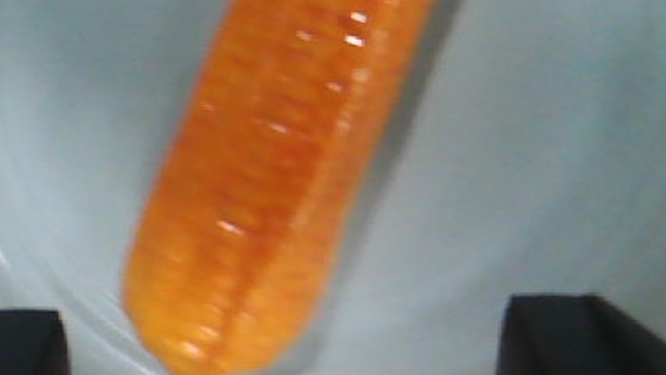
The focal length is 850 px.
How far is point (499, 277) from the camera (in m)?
0.186
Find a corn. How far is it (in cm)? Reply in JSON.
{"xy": [312, 71], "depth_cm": 15.6}
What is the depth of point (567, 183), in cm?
18.2
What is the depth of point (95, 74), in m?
0.206
